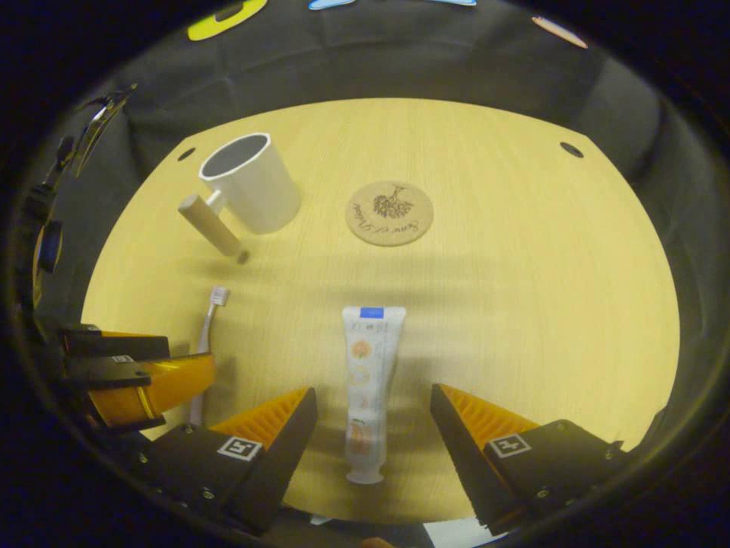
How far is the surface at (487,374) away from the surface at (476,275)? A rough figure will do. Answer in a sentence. The direct distance between the surface at (487,374) and the surface at (476,275) works out to 0.10 m.
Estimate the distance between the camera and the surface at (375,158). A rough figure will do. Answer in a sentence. The surface at (375,158) has a depth from the camera of 0.30 m.
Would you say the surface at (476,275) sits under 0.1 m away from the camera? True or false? False.
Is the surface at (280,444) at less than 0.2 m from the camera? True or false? True.
